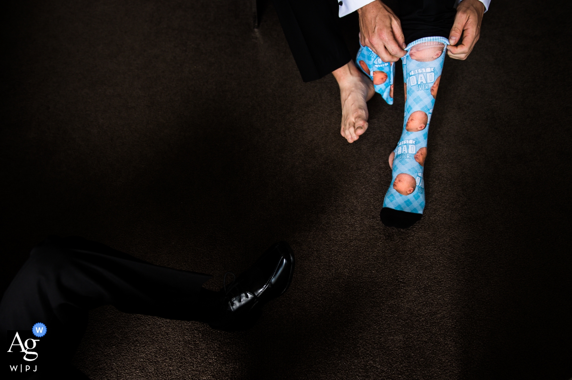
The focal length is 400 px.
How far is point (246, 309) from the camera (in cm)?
93.4
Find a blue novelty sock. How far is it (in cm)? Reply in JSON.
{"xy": [414, 126], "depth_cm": 107.5}
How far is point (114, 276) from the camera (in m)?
0.763
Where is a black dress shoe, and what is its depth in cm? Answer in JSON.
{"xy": [256, 288], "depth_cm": 94.3}
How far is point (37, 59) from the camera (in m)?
1.378
